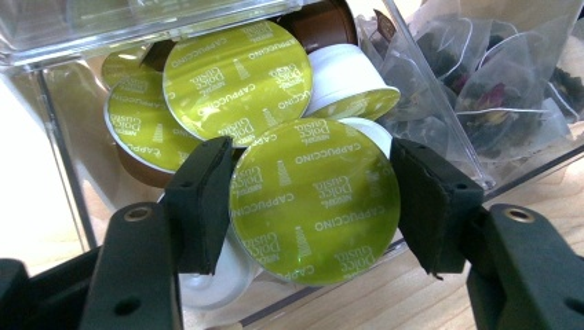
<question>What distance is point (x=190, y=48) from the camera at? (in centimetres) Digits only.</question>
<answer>10.6</answer>
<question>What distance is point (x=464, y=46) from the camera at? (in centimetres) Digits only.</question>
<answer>16.7</answer>
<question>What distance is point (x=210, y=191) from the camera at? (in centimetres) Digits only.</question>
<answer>7.3</answer>
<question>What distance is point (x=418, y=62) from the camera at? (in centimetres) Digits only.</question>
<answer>14.8</answer>
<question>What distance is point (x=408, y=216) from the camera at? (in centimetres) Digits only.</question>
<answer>8.6</answer>
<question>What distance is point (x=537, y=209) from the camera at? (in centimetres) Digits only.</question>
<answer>18.9</answer>
